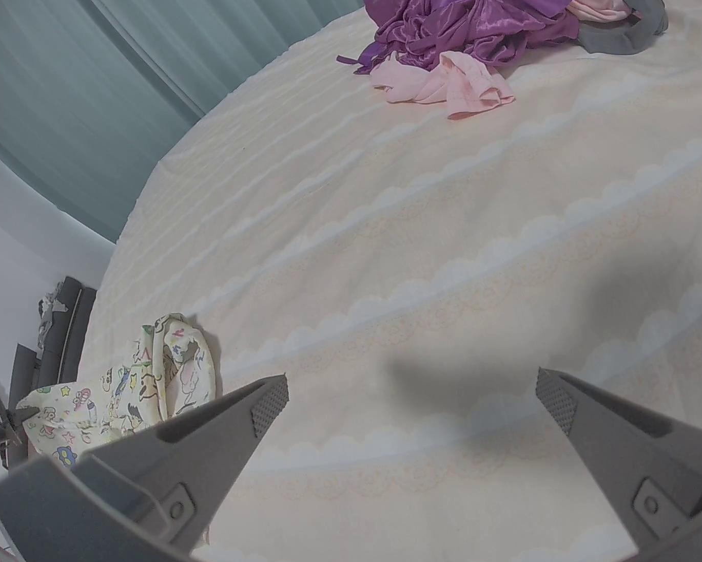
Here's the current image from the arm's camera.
Query: depth from camera for the spot at pixel (400, 200)
a. 19 centimeters
b. 29 centimeters
c. 12 centimeters
Result: a.
Query: How far into the scene is the spot at pixel (478, 97), counting from the camera?
a. 36 centimeters
b. 17 centimeters
c. 76 centimeters
Result: b.
Query: Measure how much further back the spot at pixel (296, 57) is relative to the spot at pixel (598, 178).
a. 118 centimeters
b. 54 centimeters
c. 80 centimeters
Result: b.
Query: Can you tell how far the spot at pixel (228, 114) is from the camera?
a. 71 centimeters
b. 38 centimeters
Result: a.
Query: Do you think the spot at pixel (619, 148) or the spot at pixel (424, 17) is closer to the camera?
a. the spot at pixel (619, 148)
b. the spot at pixel (424, 17)
Result: a.
Query: The spot at pixel (424, 17) to the spot at pixel (598, 178), how far?
a. 27 centimeters
b. 14 centimeters
Result: a.
